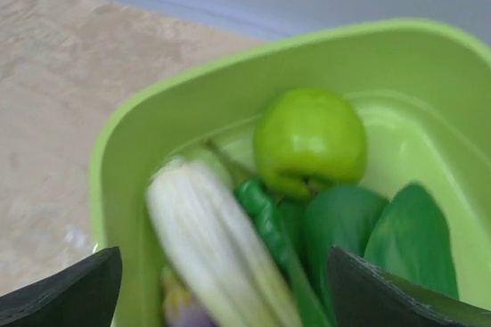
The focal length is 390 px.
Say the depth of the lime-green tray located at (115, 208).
24.2 centimetres.
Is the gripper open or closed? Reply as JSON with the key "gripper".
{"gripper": "open"}
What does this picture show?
A light green plastic tub on a beige surface holds what look like toy or real vegetables and a green apple, with two dark gripper fingers at the bottom of the view.
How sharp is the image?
The image is rather blurry, with soft edges on the objects.
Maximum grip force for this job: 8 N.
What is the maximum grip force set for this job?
The maximum grip force is 8 N.
